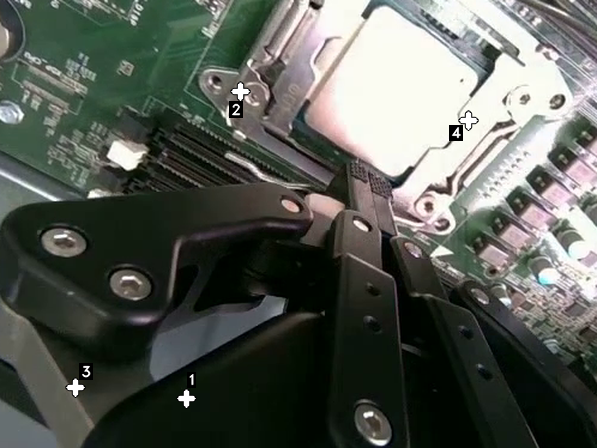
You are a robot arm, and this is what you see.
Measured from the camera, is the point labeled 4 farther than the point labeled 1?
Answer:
Yes.
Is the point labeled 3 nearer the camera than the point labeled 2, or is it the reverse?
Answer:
Looking at the point labeled 3 and the point labeled 2, the camera sits closer to the point labeled 3.
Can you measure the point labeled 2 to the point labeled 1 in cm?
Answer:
The point labeled 1 lies at a distance from the point labeled 2 of about 10.4 cm.
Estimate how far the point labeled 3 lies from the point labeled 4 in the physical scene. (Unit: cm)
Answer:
The Euclidean distance from the point labeled 4 to the point labeled 3 measures 12.7 cm.
